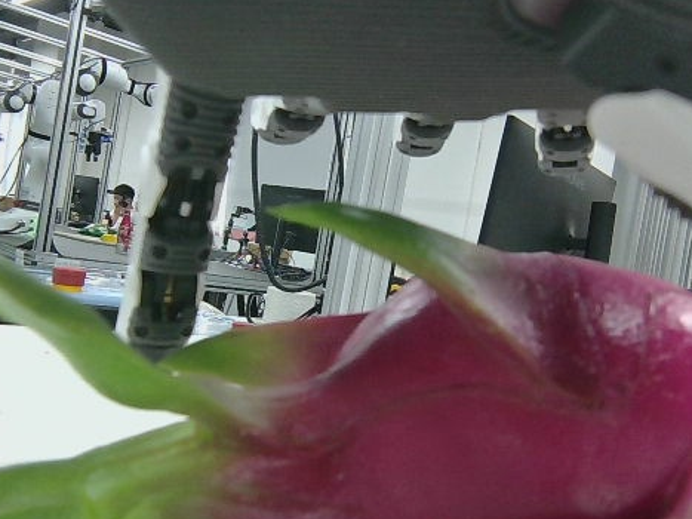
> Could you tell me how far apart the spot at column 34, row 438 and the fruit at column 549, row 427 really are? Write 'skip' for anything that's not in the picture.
9.4 in.
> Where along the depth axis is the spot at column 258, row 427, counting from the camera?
4.8 in.
